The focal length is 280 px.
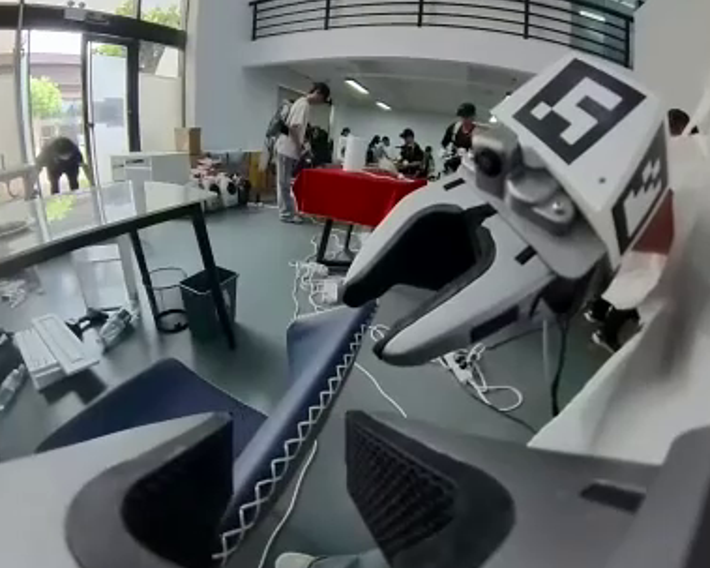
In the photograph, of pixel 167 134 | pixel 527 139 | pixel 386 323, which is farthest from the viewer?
pixel 167 134

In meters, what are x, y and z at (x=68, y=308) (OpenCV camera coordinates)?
(-1.744, 0.179, 1.182)

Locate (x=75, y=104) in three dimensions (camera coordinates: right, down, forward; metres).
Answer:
(-3.461, -2.377, 2.088)

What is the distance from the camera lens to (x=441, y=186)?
7.36 inches

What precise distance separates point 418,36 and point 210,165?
3.736 meters

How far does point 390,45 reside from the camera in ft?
11.560

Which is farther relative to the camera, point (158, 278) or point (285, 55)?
point (285, 55)

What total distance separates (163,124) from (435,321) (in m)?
5.201

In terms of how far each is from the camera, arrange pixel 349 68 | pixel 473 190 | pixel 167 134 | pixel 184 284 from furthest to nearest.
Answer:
pixel 349 68 > pixel 167 134 > pixel 184 284 > pixel 473 190

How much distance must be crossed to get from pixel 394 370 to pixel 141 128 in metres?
4.719

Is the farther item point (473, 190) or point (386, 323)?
point (386, 323)

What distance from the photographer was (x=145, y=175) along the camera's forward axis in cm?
257.4

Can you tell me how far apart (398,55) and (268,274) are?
390.4cm

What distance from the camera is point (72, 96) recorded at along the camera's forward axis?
200.4 cm

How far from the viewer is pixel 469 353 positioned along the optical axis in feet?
4.926

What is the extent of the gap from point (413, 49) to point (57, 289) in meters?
5.115

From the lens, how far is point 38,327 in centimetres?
85.3

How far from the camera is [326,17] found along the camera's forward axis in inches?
140.19

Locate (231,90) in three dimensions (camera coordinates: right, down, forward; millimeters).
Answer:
(-2096, -3555, 4135)

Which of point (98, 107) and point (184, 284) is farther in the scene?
point (98, 107)

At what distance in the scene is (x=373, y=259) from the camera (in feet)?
0.613

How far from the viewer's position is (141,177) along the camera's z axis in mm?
2605

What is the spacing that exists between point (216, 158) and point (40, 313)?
3847mm
